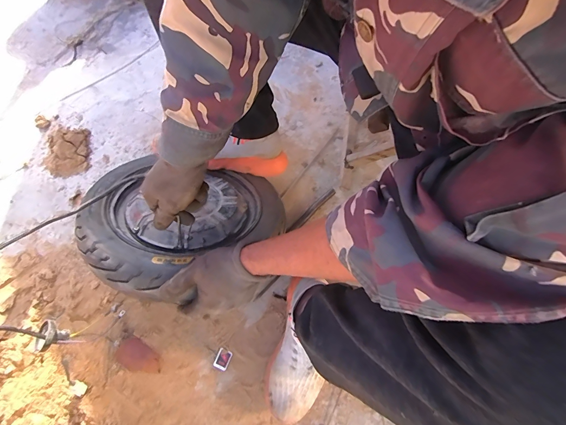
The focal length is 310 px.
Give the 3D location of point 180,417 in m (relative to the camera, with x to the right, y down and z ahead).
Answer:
(-0.194, 0.389, 0.580)

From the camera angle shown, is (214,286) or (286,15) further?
(214,286)

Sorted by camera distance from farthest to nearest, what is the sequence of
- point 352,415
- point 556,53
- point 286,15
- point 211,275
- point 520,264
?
1. point 352,415
2. point 211,275
3. point 286,15
4. point 520,264
5. point 556,53

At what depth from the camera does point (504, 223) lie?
0.610 feet

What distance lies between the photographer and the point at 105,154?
779 mm

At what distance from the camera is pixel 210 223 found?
525 millimetres

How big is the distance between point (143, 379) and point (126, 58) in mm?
868

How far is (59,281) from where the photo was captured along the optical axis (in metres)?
0.661

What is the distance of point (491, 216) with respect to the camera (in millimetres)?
189

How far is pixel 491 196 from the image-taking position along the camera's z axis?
7.59 inches

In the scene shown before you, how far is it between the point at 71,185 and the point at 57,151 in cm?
9.5

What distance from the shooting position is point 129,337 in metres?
0.611

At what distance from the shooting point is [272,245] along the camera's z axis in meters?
0.399

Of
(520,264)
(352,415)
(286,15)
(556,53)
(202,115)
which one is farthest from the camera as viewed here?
(352,415)

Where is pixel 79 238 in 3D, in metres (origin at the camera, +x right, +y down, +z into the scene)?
(-0.310, 0.039, 0.466)

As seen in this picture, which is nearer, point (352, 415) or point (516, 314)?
point (516, 314)

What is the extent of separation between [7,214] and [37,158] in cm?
15.9

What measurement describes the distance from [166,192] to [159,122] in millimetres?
490

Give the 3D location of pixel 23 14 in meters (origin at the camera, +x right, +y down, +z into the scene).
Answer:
(-1.339, -1.021, 1.576)

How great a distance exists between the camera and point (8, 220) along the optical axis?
72.1 cm

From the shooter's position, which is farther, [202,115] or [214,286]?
[214,286]

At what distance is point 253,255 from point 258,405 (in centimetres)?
36.3

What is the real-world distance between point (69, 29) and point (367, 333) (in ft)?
4.116
